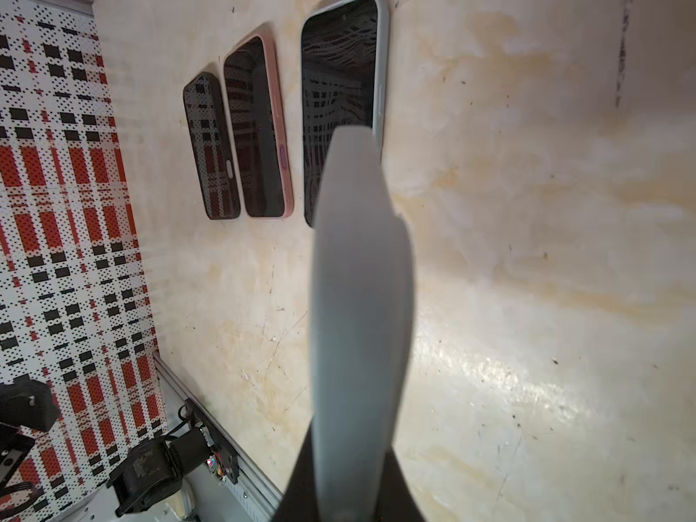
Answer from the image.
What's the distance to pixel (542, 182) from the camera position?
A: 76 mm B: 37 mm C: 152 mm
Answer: C: 152 mm
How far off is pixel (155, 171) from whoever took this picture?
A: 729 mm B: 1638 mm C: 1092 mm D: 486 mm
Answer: D: 486 mm
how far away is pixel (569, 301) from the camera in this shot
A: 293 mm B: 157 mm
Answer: B: 157 mm
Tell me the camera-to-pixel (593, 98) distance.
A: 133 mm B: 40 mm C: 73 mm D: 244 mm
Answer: A: 133 mm
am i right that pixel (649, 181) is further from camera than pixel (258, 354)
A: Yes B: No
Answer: B: No
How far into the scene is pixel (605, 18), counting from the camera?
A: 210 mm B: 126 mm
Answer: B: 126 mm
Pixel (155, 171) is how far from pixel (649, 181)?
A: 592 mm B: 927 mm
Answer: A: 592 mm
